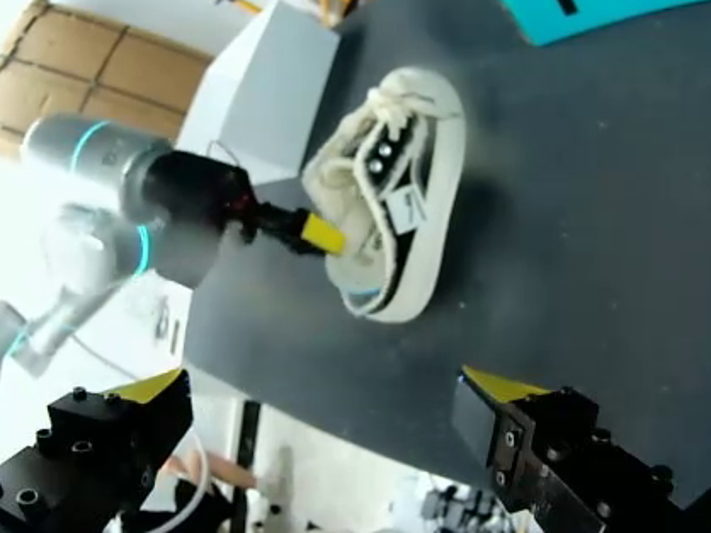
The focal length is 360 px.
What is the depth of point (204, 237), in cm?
29.5
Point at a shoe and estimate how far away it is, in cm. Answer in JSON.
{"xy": [383, 177], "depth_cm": 27.9}
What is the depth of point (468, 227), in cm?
29.3
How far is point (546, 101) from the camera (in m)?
0.250
